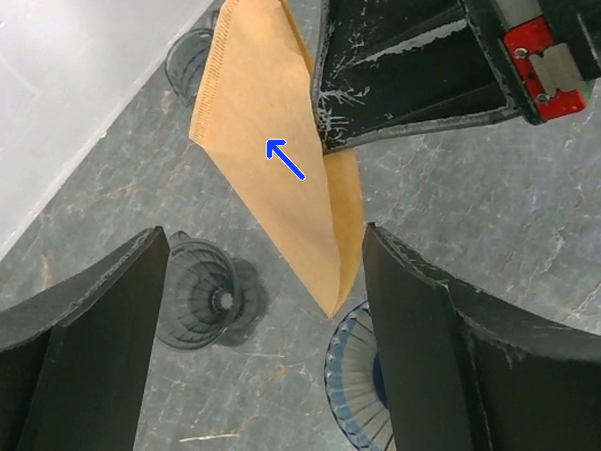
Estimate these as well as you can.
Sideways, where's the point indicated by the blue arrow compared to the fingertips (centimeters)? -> right 0.2 centimetres
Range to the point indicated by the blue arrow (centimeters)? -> about 18.5 centimetres
